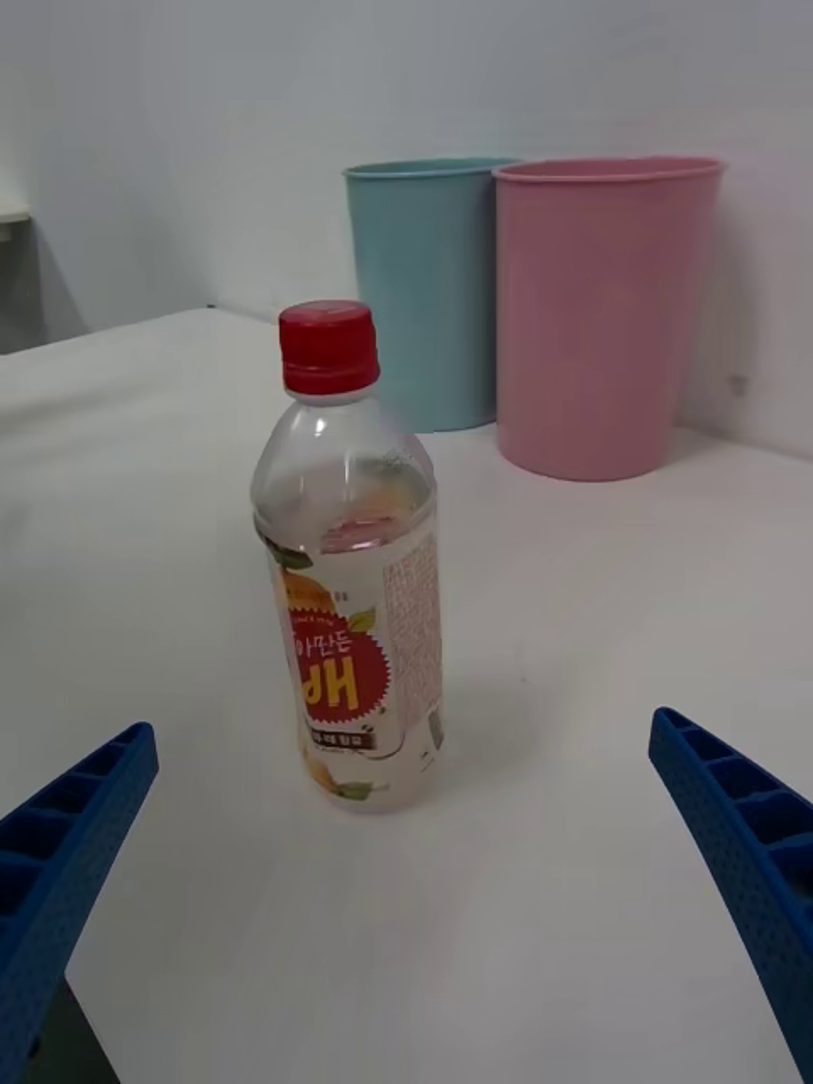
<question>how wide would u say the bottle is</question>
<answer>6.1 centimeters</answer>
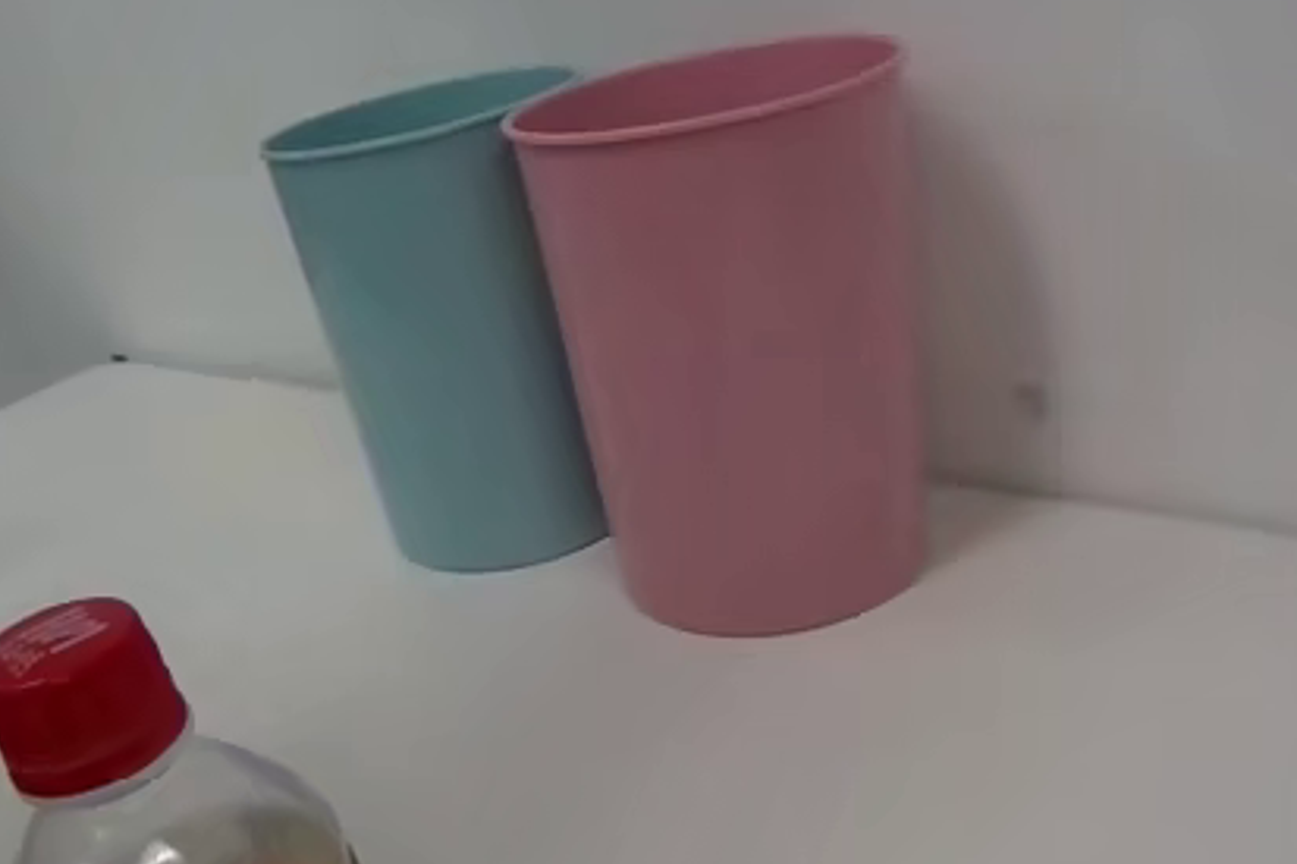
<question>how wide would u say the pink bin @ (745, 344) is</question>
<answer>14.8 centimeters</answer>
